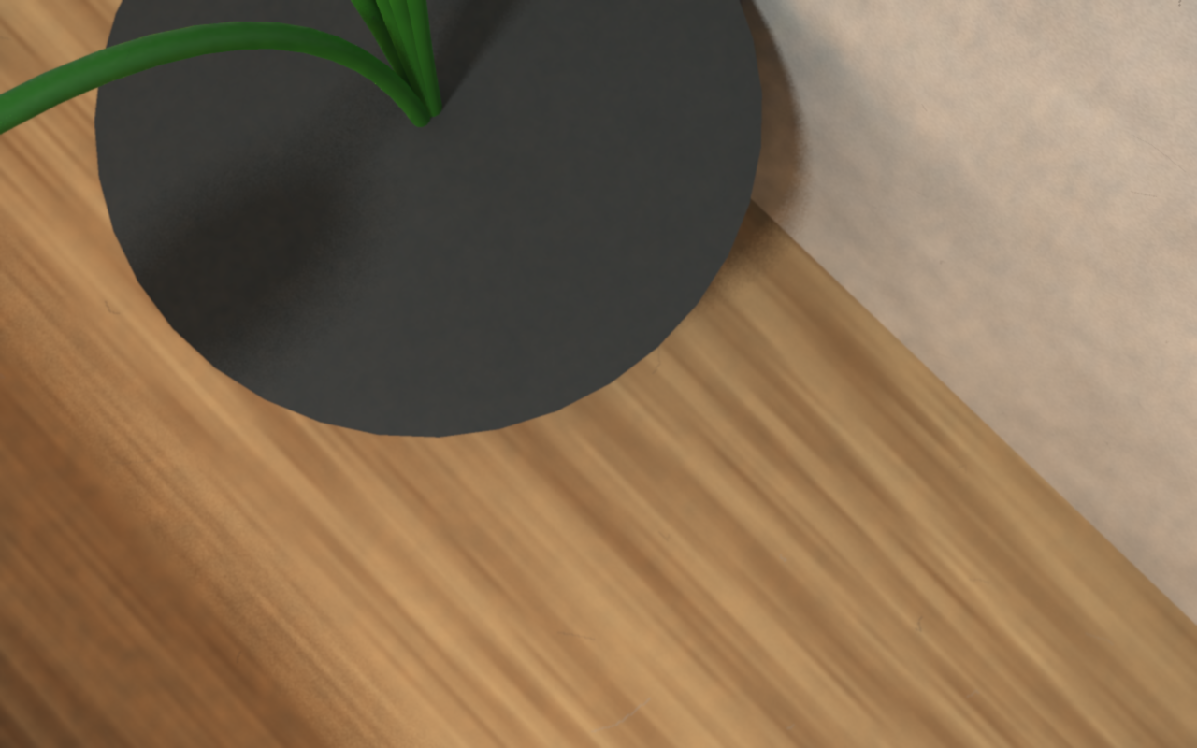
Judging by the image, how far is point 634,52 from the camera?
0.305 metres

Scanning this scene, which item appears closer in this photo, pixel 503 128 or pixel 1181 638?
pixel 503 128

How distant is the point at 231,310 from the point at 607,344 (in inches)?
2.94

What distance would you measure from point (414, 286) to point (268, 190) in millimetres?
36

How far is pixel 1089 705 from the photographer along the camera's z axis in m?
0.401

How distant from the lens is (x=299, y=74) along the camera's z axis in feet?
0.996

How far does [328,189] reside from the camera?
0.982 ft

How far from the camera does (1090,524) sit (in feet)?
1.347

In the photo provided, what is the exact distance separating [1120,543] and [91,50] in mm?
322

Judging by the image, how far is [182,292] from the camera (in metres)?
0.295

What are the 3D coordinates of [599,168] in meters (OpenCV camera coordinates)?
(0.000, -0.041, 0.301)

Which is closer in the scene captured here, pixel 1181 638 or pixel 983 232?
pixel 983 232

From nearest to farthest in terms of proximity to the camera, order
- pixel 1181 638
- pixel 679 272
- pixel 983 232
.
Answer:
pixel 679 272 < pixel 983 232 < pixel 1181 638

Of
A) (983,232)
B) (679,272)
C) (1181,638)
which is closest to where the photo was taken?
(679,272)

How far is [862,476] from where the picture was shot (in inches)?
16.23

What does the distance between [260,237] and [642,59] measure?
0.085 m

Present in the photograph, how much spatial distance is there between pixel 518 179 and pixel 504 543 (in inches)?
5.44

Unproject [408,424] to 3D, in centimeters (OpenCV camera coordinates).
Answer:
(-3.7, 1.0, 29.1)

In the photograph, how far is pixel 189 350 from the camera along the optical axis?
0.417 m

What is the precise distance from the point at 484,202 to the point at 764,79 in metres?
0.089

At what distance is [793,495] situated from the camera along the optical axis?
0.411 metres

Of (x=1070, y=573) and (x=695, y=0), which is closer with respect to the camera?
(x=695, y=0)

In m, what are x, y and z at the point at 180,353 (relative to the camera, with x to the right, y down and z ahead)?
(-0.117, -0.006, 0.417)
